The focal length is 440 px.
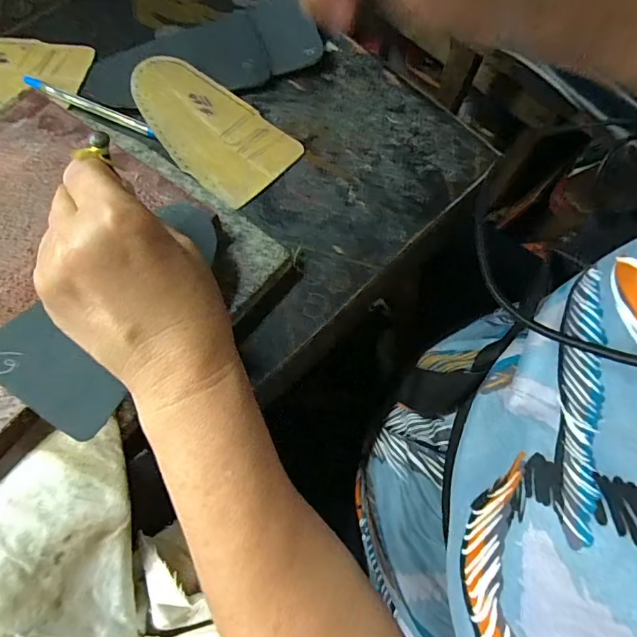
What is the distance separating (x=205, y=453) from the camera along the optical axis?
19.3 cm

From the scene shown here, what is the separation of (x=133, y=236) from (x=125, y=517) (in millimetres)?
167

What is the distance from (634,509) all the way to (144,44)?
469mm

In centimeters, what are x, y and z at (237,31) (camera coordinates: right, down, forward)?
(-7.2, -25.5, 39.3)

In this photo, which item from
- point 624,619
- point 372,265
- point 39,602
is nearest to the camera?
point 624,619

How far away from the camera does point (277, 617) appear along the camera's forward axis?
19.0cm

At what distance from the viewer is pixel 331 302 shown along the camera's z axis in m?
0.310

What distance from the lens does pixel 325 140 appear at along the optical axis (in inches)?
14.11

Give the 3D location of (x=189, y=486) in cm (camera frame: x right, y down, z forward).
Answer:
(-5.6, 7.4, 19.5)

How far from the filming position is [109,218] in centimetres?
18.0

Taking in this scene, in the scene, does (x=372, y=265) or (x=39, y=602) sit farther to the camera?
(x=372, y=265)

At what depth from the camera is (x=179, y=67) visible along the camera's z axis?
1.185 feet

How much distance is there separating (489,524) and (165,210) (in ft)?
0.820

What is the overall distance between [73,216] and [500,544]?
224 millimetres

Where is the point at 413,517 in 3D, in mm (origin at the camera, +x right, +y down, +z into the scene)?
(69, 144, 321)

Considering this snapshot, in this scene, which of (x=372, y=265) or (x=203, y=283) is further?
(x=372, y=265)

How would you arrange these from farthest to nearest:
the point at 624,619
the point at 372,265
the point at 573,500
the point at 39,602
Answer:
the point at 372,265, the point at 39,602, the point at 573,500, the point at 624,619

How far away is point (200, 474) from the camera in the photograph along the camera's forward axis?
0.634 ft

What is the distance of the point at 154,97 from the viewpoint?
353mm

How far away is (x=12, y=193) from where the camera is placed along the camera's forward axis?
29.0cm

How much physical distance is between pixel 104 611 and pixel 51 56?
1.414ft

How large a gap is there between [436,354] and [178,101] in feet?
0.973

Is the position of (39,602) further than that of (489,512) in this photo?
Yes
